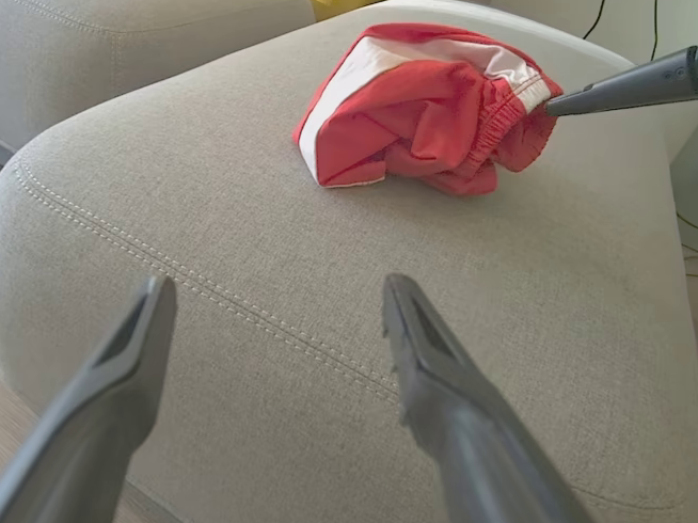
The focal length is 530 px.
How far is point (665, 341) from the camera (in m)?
0.346
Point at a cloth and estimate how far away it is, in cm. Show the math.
Position in the image: (427, 112)
Edges: (423, 179), (432, 25)
Size in pixels = sqrt((432 - 423)**2 + (179 - 25)**2) = 154 px
Physical size ~ 10.9 cm
Depth = focal length * physical size / size in pixels = 530 * 10.9 / 154 = 37.5 cm
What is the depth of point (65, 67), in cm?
66.4
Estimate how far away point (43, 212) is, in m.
0.376
